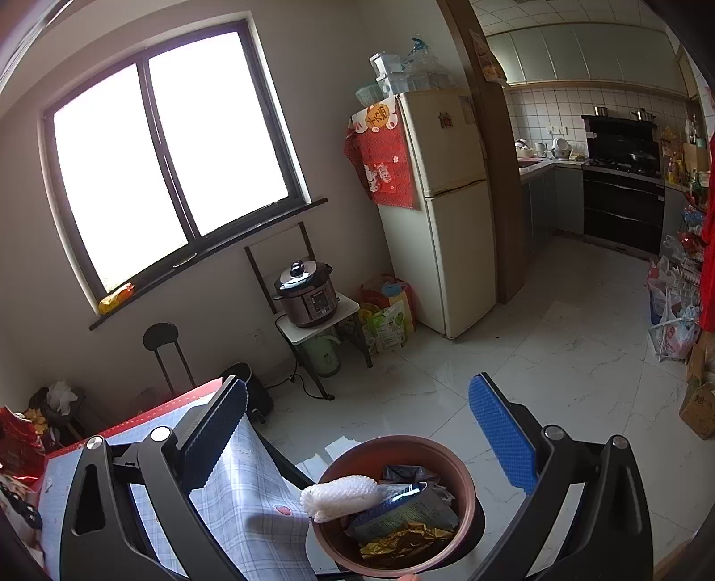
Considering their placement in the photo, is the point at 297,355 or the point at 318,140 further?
the point at 297,355

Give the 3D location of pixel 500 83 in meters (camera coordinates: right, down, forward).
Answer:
(0.811, -1.203, 1.028)

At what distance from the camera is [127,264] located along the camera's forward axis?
115.2 centimetres

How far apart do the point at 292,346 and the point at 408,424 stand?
88.9cm

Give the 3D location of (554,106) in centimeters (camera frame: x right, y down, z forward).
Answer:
(220.8, -211.9, 186.9)

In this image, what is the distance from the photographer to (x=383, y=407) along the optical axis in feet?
4.327

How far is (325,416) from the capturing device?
135.7 centimetres

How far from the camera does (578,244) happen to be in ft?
6.722

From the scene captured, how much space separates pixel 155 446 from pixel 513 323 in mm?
1814

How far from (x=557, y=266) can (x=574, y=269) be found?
0.539 feet

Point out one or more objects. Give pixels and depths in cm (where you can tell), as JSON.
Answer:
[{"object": "brown round trash bin", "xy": [465, 483], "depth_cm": 32.6}, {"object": "white foam net roll", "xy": [340, 496]}, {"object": "packet", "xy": [402, 519], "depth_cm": 33.4}, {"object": "cream fridge", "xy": [443, 215], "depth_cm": 121.8}, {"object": "pressure cooker", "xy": [309, 295], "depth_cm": 123.3}]

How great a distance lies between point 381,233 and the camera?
5.924ft

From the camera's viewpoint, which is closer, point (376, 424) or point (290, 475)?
point (290, 475)

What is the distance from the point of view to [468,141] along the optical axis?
115.7 cm

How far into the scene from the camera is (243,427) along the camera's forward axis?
529 mm

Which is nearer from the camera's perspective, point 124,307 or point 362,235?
point 124,307

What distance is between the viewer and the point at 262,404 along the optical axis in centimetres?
140.8

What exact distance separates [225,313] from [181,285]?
1.009ft
